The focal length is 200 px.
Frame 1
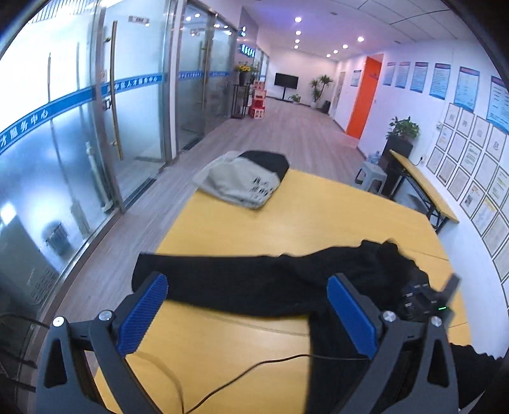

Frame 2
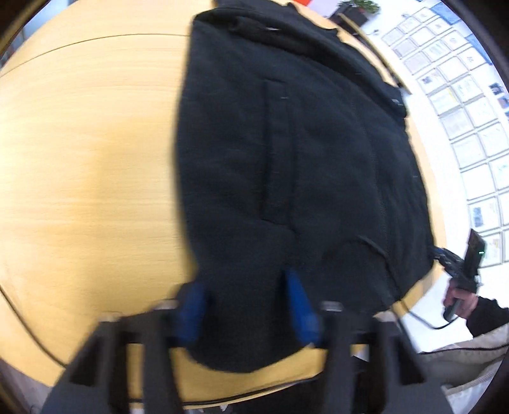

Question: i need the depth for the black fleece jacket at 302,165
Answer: 0.153 meters, roughly.

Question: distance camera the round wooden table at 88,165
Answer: Its depth is about 0.107 meters.

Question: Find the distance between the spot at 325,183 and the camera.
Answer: It's about 0.158 meters away.

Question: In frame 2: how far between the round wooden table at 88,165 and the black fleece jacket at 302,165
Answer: Somewhere around 0.171 meters.

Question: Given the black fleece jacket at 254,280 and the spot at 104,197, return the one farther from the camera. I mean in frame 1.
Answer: Farther: the spot at 104,197

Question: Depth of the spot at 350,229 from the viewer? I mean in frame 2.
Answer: 0.183 meters.

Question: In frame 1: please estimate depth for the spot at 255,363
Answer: It's 0.327 meters away.

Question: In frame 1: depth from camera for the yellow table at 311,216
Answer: Estimated at 0.726 meters.

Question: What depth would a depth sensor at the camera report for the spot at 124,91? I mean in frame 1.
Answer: It's roughly 1.130 meters from the lens.

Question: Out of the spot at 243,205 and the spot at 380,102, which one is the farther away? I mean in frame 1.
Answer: Probably the spot at 380,102.

